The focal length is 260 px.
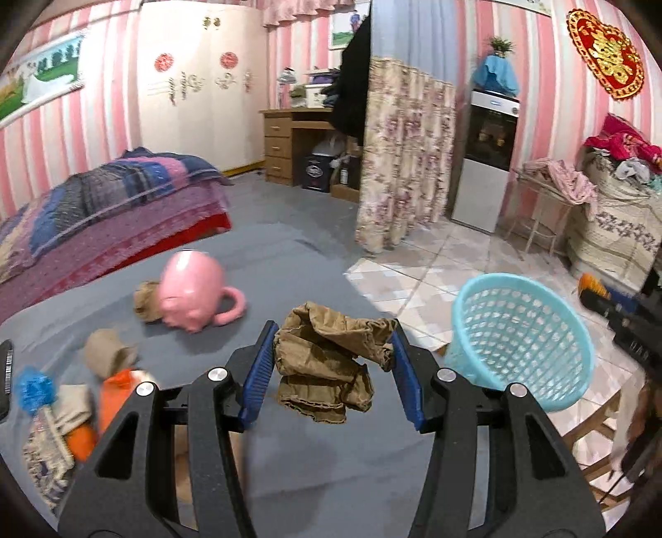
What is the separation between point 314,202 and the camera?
6.370ft

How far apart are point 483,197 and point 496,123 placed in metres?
0.546

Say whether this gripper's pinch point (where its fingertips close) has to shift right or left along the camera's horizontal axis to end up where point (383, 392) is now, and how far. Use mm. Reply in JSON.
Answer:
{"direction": "right", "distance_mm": 49}

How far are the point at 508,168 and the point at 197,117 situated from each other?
2.746 metres

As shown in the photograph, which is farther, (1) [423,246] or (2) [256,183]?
(2) [256,183]

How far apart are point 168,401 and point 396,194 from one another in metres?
1.207

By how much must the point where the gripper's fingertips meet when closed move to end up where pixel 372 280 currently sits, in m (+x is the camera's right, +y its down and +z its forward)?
(0.189, 0.042, 1.022)

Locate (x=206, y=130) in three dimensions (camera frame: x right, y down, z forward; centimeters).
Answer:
(-127.6, -135.9, 214.1)

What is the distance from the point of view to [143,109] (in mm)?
1510

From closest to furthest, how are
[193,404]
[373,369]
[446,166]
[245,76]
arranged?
[193,404] < [373,369] < [446,166] < [245,76]

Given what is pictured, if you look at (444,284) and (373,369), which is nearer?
(373,369)

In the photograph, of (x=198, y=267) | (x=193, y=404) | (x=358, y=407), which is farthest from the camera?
(x=198, y=267)

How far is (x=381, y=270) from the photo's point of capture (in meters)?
1.216

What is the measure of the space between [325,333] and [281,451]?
142 mm

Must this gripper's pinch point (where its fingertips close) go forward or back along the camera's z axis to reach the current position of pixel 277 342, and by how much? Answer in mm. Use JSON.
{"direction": "back", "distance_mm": 25}

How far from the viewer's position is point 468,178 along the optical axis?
1.531m

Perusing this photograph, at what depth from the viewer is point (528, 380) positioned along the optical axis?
0.328 meters

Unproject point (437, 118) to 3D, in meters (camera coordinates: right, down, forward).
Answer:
(0.588, -0.804, 1.165)

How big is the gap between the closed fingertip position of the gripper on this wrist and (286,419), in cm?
11.9

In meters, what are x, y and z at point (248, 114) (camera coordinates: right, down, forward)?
(-0.934, -1.695, 2.455)

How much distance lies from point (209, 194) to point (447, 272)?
124.3 centimetres

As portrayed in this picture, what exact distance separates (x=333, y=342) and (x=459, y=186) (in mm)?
1849

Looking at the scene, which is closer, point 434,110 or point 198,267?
point 198,267

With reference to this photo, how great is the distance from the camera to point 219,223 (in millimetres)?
1216

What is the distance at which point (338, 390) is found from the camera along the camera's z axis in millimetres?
101

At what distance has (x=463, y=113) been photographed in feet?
5.023

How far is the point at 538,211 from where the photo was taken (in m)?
1.339
